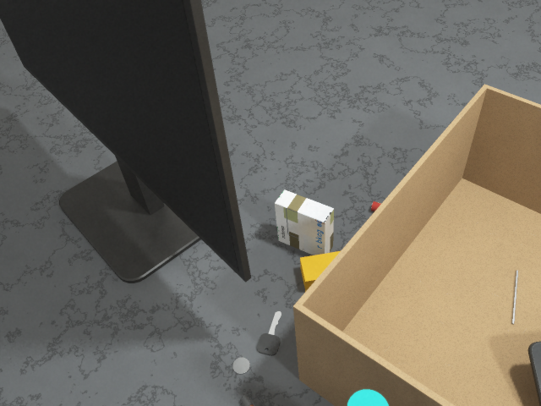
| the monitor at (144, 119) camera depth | 556 mm. |
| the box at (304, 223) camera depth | 722 mm. |
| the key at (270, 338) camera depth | 687 mm. |
